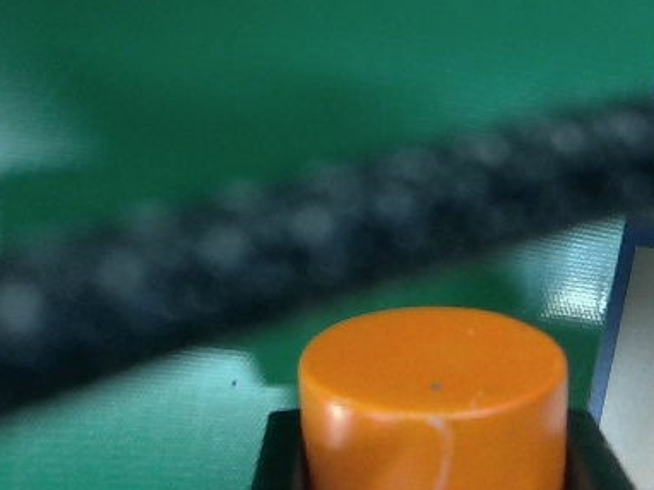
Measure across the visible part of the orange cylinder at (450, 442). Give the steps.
Real size ≈ 4.2 cm
Opposite edges: (305, 442), (564, 442)
Apparent size = 564 - 305 = 259 px
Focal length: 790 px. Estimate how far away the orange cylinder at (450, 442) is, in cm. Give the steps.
Depth = focal length × real size / apparent size = 790 × 4.2 / 259 = 12.8 cm
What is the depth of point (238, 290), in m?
0.145
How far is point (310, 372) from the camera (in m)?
0.134
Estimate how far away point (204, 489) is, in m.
0.182
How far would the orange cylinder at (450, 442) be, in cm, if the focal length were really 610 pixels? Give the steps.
Depth = focal length × real size / apparent size = 610 × 4.2 / 259 = 9.9 cm
